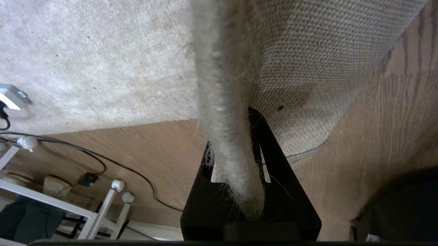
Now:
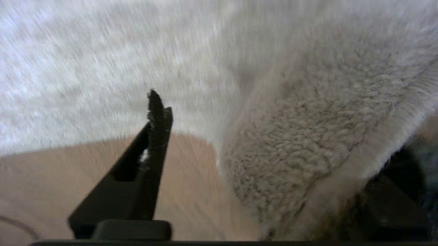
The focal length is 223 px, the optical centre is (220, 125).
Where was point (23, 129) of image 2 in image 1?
[148, 106]
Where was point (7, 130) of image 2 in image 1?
[137, 106]
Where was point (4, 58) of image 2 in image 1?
[140, 48]
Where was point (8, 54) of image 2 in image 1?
[143, 45]
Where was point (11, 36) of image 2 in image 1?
[146, 29]
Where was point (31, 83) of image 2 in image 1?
[158, 68]
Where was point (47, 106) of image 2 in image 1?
[168, 87]
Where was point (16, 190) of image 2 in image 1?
[141, 151]
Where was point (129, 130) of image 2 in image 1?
hidden
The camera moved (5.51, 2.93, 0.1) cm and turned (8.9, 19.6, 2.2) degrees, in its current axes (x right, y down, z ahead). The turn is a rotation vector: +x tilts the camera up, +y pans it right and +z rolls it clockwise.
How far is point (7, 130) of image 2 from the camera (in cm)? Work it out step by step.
In image 1: (137, 106)
Lens distortion: too large to triangulate
Depth by eye ≈ 40.5 cm
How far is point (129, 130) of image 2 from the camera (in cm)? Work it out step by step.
In image 1: hidden, so can't triangulate
Depth by eye ≈ 42.2 cm
